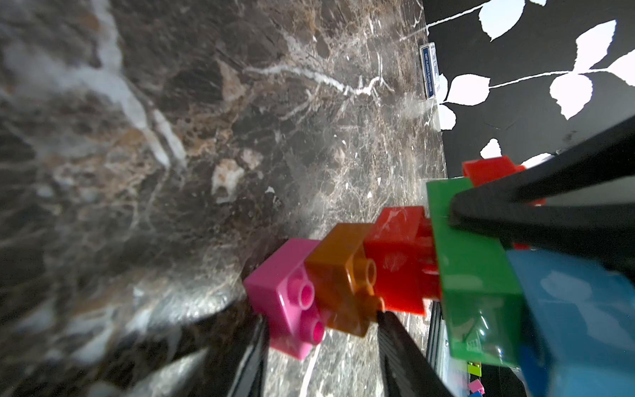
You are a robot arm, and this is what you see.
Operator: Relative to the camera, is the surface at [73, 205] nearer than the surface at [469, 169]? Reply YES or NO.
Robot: YES.
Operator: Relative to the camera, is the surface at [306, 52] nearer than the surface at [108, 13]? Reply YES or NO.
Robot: NO.
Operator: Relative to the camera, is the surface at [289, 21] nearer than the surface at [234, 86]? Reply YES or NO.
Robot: NO.
